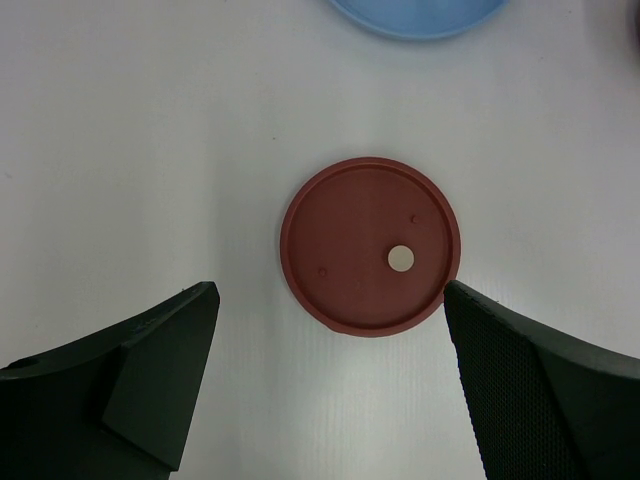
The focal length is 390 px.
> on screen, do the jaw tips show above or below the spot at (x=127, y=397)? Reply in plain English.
The jaw tips appear above the spot at (x=127, y=397) in the shot.
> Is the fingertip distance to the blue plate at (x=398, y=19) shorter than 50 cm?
Yes.
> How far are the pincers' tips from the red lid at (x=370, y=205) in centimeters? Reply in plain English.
18.2 cm away.
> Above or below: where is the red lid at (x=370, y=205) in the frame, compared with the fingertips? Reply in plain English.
In the frame, the red lid at (x=370, y=205) is above the fingertips.
